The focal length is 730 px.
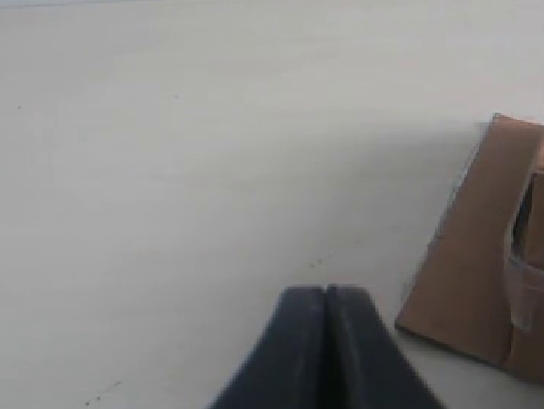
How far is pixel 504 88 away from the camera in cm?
49.7

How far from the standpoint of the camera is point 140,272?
1.301 feet

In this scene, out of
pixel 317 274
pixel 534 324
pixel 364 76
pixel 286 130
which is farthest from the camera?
pixel 364 76

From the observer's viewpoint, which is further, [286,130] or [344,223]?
[286,130]

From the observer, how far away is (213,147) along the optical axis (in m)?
0.48

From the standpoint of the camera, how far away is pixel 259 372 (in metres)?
0.09

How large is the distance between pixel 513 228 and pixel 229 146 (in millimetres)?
247

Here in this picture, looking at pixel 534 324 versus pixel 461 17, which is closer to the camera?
pixel 534 324

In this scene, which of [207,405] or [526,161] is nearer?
[207,405]

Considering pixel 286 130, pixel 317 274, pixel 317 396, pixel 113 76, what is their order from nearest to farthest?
pixel 317 396 < pixel 317 274 < pixel 286 130 < pixel 113 76

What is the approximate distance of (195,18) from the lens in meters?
0.64

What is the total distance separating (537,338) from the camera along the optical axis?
0.29m

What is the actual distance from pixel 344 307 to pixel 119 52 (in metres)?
0.53

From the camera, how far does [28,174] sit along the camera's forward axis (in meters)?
0.48

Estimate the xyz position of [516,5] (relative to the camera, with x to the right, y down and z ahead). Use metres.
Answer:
(0.207, -0.169, 0.599)

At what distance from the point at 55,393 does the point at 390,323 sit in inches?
6.04

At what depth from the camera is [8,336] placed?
37.4 cm

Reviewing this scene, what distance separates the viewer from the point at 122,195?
0.45 metres

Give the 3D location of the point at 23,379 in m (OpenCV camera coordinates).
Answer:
(-0.112, 0.079, 0.352)

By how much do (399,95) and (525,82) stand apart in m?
0.09

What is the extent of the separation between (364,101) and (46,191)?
0.22 metres

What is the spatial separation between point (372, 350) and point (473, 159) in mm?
357

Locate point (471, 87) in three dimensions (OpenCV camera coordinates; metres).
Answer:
(0.141, -0.083, 0.503)
